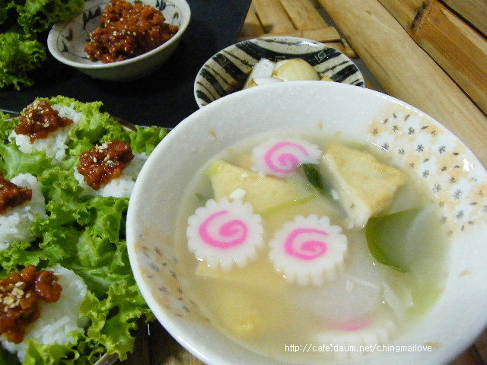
Q1. How much jaw opening does the fish cake slice with pink swirl at [308, 250] require?
A1. 1.3 in

Q2. Estimate how far from the lens the fish cake slice with pink swirl at [308, 250] is.
A2. 10.0 in

Q3. Give your best guess for how wide the green vegetable slice at [400, 237] is.
A3. 1.3 in

Q4. I'm wondering how far the tofu cube at [361, 182] is from the green vegetable slice at [400, 237].
A4. 1.2 in

